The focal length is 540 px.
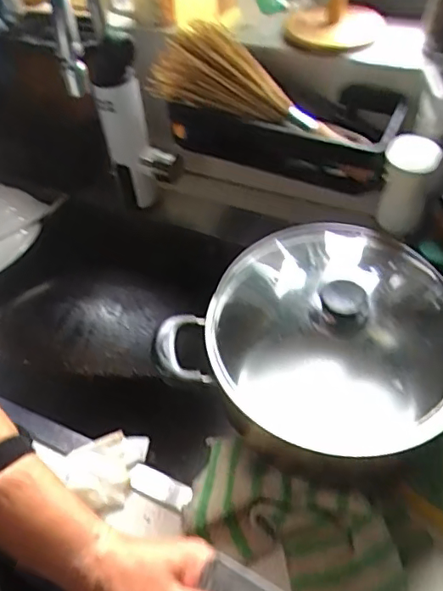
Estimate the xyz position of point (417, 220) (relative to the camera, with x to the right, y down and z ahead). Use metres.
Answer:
(0.257, -0.099, 0.706)

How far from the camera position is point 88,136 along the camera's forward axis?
88.7 centimetres

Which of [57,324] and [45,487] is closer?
[45,487]

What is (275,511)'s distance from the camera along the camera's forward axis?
1.677 feet

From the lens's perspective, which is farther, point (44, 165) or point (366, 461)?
point (44, 165)

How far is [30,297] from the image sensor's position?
2.283ft

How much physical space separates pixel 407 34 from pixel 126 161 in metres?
0.432

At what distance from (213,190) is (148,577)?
2.115 feet

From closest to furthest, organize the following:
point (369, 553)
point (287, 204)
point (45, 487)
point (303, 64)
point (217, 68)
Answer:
point (45, 487), point (369, 553), point (217, 68), point (303, 64), point (287, 204)

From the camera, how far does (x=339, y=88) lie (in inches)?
29.34

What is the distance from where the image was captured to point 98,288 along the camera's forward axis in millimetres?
686

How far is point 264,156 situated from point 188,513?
0.457 metres

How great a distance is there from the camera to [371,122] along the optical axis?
0.731m

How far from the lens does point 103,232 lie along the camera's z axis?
0.896 meters

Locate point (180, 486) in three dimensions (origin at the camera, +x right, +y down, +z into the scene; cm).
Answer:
(-4.3, 19.8, 56.2)

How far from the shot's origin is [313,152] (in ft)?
2.243

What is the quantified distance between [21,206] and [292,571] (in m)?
0.671

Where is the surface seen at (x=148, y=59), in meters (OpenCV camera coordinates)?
(-0.092, -0.296, 0.666)

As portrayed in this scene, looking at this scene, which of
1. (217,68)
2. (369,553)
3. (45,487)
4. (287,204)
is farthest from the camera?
(287,204)

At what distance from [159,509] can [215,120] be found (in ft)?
1.591

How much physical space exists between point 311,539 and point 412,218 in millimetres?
421

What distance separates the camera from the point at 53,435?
24.30 inches

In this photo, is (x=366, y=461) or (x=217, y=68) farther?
(x=217, y=68)
